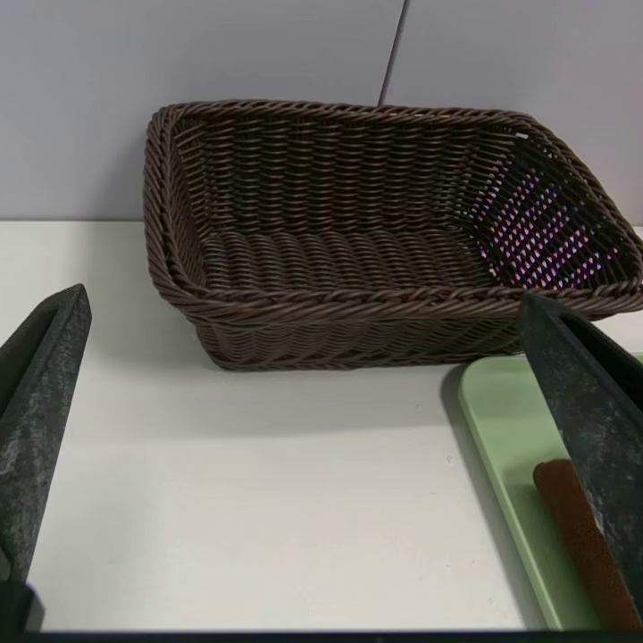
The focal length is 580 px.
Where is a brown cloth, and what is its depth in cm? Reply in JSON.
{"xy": [557, 483], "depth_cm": 31.2}
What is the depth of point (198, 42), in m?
0.379
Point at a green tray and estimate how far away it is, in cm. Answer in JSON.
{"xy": [502, 400], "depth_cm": 38.0}
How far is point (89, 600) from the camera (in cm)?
27.9
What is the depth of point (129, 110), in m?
0.410
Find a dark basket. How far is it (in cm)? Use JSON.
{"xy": [359, 226], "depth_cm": 47.6}
